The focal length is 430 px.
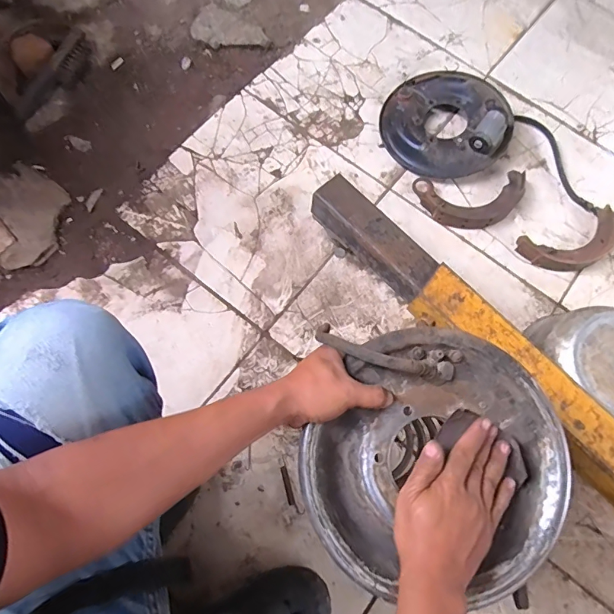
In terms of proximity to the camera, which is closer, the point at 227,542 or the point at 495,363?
the point at 495,363

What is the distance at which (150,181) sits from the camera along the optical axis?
883 millimetres

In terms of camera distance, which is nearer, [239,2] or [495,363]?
[495,363]

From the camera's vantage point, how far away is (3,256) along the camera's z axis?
773 millimetres

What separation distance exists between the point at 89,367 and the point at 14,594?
158mm

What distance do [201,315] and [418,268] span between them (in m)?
0.396

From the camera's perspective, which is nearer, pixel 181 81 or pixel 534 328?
pixel 534 328

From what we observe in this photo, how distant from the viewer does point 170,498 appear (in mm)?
361

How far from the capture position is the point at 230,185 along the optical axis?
2.918ft

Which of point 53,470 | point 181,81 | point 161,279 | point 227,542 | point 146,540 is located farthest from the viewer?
point 181,81

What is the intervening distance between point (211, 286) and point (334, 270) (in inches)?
9.32

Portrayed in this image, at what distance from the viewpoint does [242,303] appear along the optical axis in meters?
0.811

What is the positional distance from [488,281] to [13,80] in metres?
1.045

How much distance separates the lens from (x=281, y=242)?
33.84 inches

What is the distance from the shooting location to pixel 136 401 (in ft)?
1.293

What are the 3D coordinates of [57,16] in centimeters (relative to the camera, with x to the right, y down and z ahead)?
(-54.5, -63.5, 94.6)

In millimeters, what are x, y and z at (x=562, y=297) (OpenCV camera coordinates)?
(501, -18, 849)

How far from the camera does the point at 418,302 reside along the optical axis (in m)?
0.667

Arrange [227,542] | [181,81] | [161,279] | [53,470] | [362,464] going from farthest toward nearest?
[181,81], [161,279], [227,542], [362,464], [53,470]

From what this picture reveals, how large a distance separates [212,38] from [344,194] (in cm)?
57.1

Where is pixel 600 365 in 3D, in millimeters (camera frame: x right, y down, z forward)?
(462, 92, 682)

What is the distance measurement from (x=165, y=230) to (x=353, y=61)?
590 mm

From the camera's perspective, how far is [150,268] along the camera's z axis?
32.38 inches
